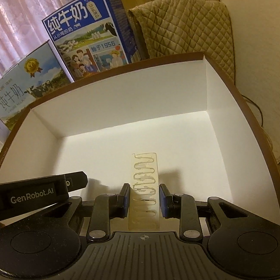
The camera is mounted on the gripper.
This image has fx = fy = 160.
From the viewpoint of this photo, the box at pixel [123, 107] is 28.4 cm away.
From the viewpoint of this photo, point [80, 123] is 31.6 cm away.
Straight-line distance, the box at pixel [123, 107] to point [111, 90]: 4.0 cm.
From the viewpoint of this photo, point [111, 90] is 25.5 cm away.
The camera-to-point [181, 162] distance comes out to 23.4 cm.
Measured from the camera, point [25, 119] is 26.2 cm away.
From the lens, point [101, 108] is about 28.5 cm away.
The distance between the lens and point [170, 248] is 4.7 cm.
